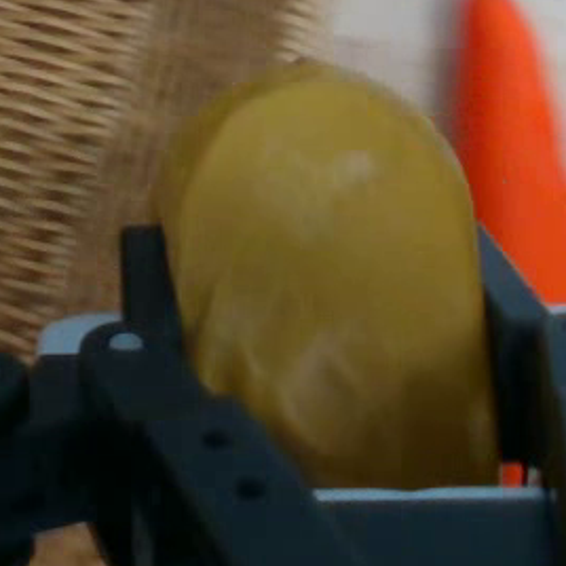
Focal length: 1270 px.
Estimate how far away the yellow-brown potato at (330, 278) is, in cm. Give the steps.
Physical size ≈ 3.8 cm
Endpoints: (176, 294), (478, 264)
Size in pixels = √((478 − 176)² + (294 − 264)²) = 303 px
Distance = focal length × physical size / size in pixels = 1270 × 3.8 / 303 = 15.9 cm
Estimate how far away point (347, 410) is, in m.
0.150
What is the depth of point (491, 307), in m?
0.157
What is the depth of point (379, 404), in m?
0.150
